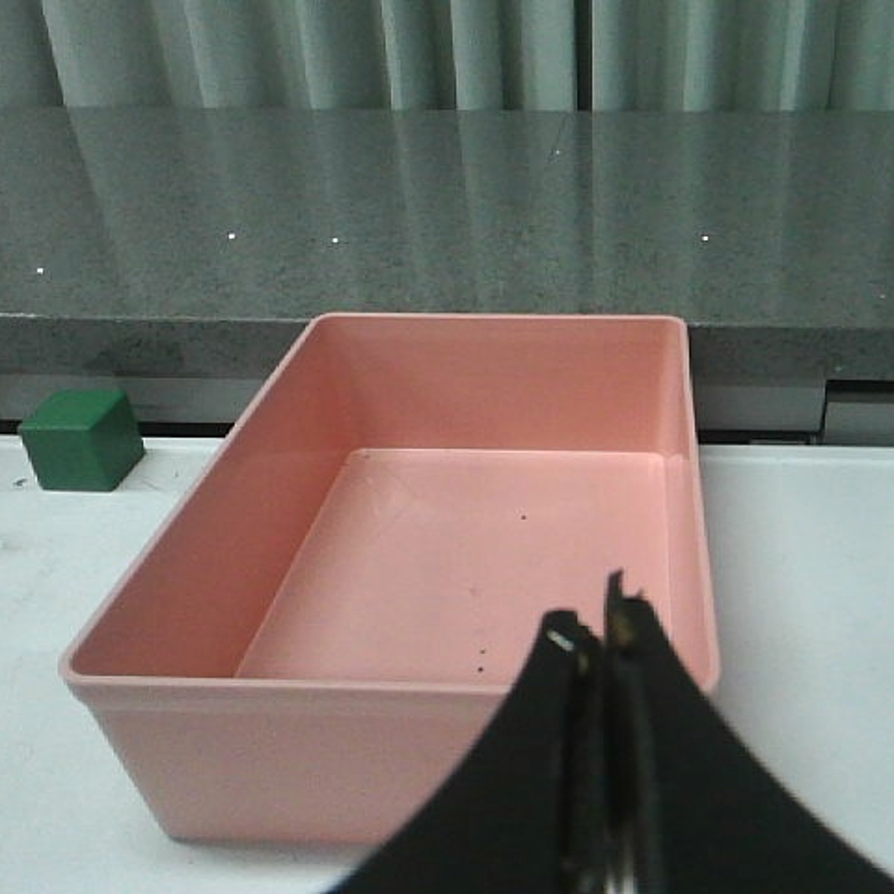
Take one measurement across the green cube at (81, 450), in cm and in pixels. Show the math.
Real size ≈ 6.7 cm
Endpoints: (81, 390), (81, 490)
Size in pixels = 490 - 390 = 100 px
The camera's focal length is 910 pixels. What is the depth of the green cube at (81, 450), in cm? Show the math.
Distance = focal length * real size / size in pixels = 910 * 6.7 / 100 = 61.0 cm
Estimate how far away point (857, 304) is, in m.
0.62
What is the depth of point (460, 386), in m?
0.61
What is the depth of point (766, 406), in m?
0.64
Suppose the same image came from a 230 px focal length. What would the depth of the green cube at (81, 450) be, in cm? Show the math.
Distance = focal length * real size / size in pixels = 230 * 6.7 / 100 = 15.4 cm
